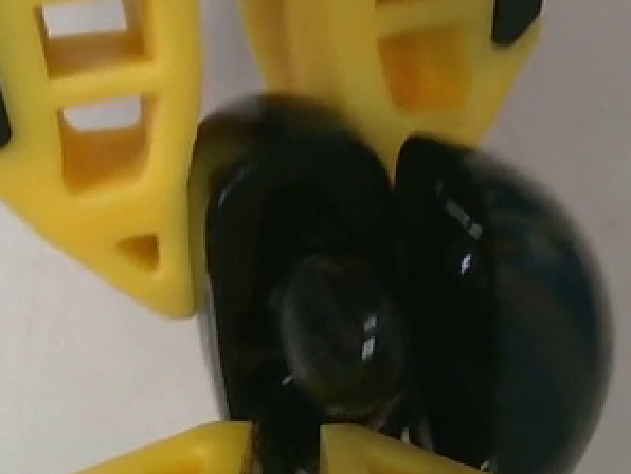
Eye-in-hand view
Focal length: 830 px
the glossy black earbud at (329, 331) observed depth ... 7.9 centimetres
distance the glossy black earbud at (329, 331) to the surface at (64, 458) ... 12.3 centimetres
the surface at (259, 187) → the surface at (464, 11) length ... 2.9 centimetres
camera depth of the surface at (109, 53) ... 7.9 centimetres
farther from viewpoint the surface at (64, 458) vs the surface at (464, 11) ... the surface at (64, 458)
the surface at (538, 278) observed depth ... 7.4 centimetres
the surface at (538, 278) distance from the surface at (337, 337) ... 1.9 centimetres
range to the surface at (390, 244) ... 8.5 centimetres
